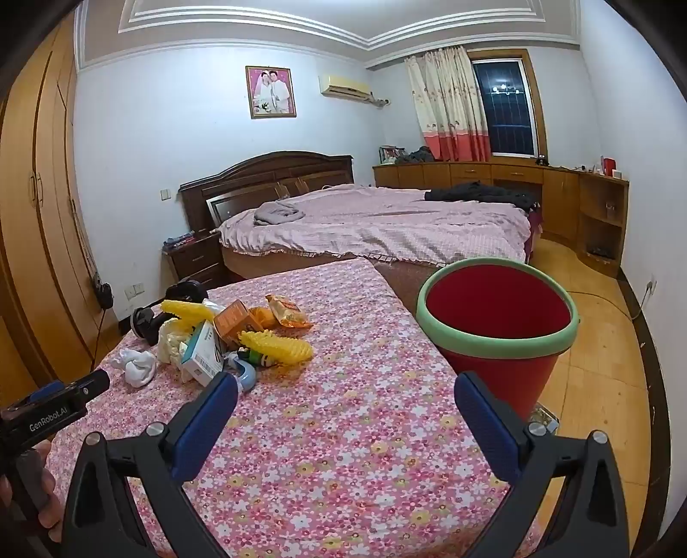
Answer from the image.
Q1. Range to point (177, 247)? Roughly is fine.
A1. I'd estimate 166 cm.

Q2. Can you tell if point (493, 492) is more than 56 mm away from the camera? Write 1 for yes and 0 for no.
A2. 1

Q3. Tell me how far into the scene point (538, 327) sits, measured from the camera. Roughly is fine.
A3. Estimated at 36 cm.

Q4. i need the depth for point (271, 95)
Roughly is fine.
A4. It's about 207 cm away.

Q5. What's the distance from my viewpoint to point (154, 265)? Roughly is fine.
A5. Close to 177 cm.

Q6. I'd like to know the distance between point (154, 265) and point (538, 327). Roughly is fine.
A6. They're about 241 cm apart.

